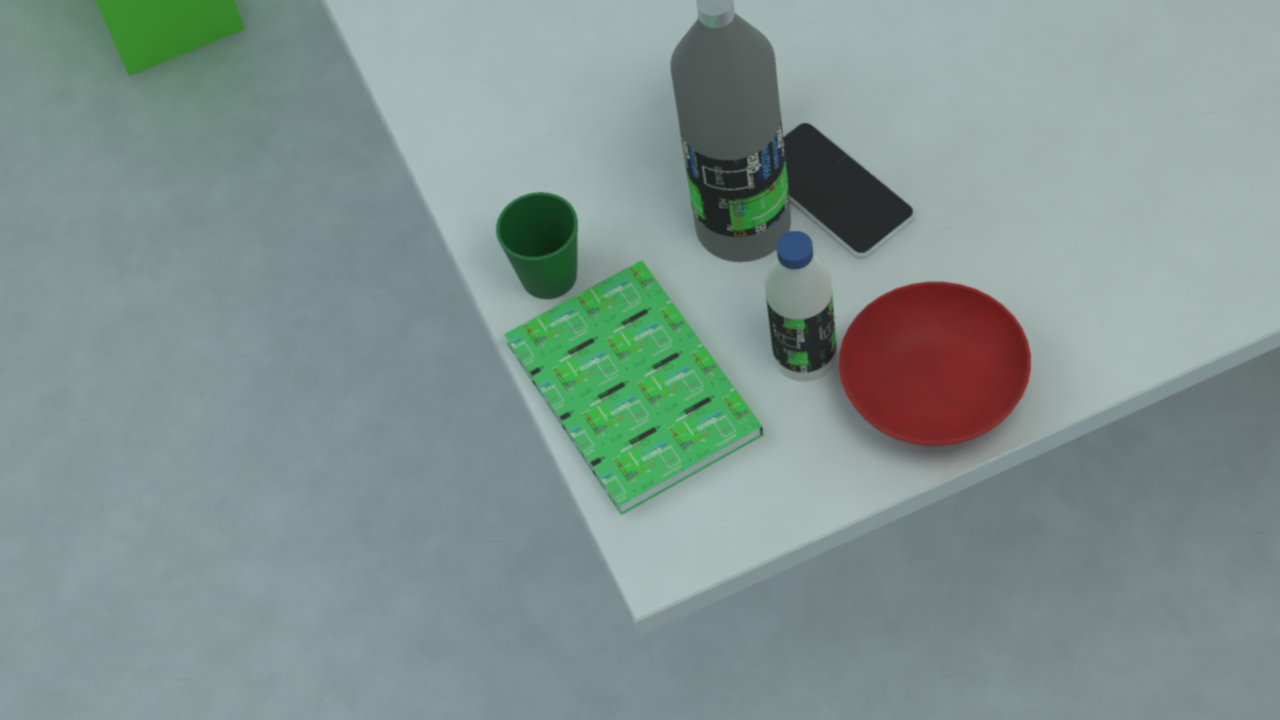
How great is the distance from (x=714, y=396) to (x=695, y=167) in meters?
0.199

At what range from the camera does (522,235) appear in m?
2.247

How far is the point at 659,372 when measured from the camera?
218.0 centimetres

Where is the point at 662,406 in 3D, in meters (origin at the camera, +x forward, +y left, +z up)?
(2.161, -0.020, -0.040)

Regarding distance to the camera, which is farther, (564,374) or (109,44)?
(109,44)

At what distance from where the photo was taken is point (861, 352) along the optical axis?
216.4cm

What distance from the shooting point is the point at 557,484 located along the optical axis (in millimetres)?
2861

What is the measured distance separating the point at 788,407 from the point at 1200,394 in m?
0.838

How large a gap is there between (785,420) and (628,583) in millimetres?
203

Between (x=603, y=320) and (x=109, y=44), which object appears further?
(x=109, y=44)

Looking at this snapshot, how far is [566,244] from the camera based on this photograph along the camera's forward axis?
218.6 centimetres

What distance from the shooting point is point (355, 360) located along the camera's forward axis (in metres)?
2.982

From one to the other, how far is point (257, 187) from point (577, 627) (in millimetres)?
759

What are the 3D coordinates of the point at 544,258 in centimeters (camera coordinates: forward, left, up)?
(218.1, 8.4, 8.9)

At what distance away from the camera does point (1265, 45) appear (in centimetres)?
231.8

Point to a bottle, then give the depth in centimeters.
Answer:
(800,310), 208.2 centimeters

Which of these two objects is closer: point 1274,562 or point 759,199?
point 759,199

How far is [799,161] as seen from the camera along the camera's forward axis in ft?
7.529

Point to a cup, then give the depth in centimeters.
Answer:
(541,243), 226.6 centimeters
